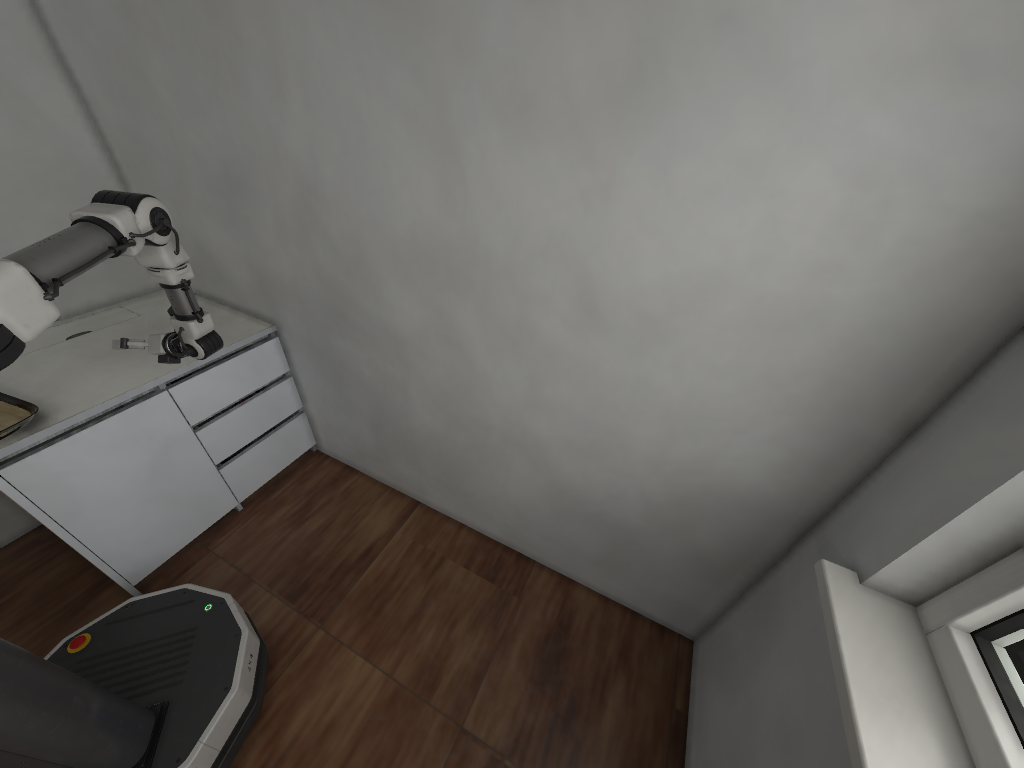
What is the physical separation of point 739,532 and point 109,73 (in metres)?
2.35

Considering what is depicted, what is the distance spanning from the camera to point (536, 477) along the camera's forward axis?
4.232 feet

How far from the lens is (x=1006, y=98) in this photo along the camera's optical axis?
1.547 ft

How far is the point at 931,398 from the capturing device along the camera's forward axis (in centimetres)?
67.3

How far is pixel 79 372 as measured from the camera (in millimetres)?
1183

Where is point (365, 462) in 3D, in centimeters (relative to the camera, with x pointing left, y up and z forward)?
(71.5, -38.3, 180.6)

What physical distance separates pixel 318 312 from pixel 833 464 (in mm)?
1561

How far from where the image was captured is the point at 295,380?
1.68 m

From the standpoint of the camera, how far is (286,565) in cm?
149.5

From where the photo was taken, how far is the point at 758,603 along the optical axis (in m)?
1.04

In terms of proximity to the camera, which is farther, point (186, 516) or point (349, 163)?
point (186, 516)

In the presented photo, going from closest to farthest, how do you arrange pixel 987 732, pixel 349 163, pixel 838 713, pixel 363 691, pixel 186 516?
pixel 987 732, pixel 838 713, pixel 349 163, pixel 363 691, pixel 186 516

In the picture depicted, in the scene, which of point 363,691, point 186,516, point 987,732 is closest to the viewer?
point 987,732

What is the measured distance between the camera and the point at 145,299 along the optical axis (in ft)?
5.17

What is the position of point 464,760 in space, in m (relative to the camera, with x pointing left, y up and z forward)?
(0.141, -1.118, 1.099)

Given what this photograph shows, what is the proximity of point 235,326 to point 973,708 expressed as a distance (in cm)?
211.4

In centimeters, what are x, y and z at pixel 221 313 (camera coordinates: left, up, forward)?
(120.5, 29.2, 153.5)

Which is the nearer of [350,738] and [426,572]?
[350,738]

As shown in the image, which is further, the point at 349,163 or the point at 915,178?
the point at 349,163

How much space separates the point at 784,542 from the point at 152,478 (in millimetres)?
1987

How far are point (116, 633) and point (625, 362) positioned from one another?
162.3cm

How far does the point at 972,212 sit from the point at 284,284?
1.69 metres

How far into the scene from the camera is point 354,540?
1.60 m
